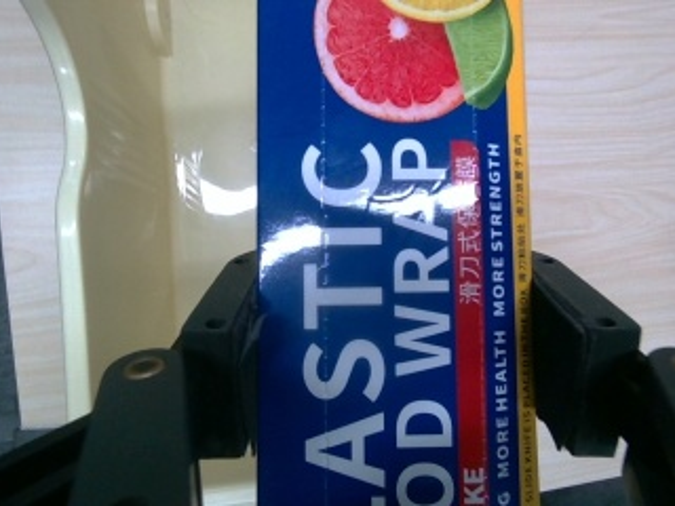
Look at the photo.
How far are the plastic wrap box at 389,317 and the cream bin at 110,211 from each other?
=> 8.1 inches
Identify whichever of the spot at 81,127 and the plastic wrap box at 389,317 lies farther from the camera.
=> The spot at 81,127
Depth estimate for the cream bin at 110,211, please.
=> 9.5 inches
